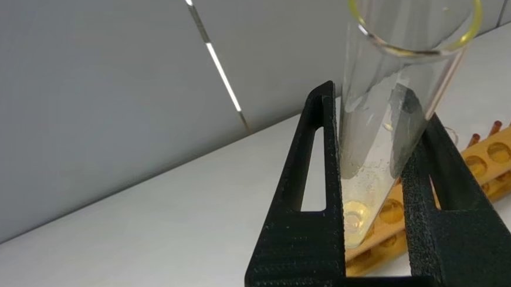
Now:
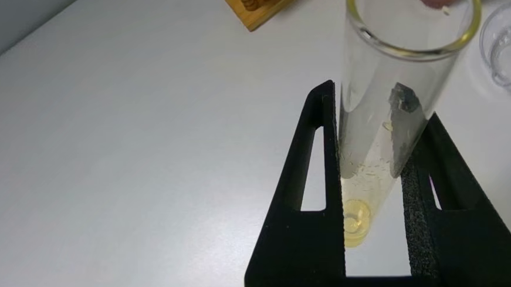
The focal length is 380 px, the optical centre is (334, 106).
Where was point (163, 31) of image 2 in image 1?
[227, 255]
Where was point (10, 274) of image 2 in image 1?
out of view
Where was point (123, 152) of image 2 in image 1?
out of view
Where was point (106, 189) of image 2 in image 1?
out of view
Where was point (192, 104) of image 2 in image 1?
out of view
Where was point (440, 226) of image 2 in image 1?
on the gripper
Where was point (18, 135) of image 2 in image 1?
out of view
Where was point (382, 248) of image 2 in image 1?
out of view
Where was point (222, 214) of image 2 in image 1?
out of view
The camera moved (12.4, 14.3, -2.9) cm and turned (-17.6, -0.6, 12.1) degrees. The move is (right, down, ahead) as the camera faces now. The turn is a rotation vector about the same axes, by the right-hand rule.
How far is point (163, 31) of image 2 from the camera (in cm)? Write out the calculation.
Match in image 1: (227, 255)
Lens distortion: small
Corrected for the turn = (227, 255) rotated by (17.6, 0.6, -12.1) degrees = (258, 149)
Parallax in y = 149 - 31 = 118 px
Pixels from centre = 149 - 106 = 43 px
Depth = (focal length * move down - pixels from centre * move ahead) / parallax = (380 * 14.3 - 43 * (-2.9)) / 118 = (5434 - (-124.7)) / 118 = 5558.7 / 118 = 47.1 cm
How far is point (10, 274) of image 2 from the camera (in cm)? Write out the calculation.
Match in image 1: out of view, so can't triangulate
Depth by eye ~ 40.8 cm
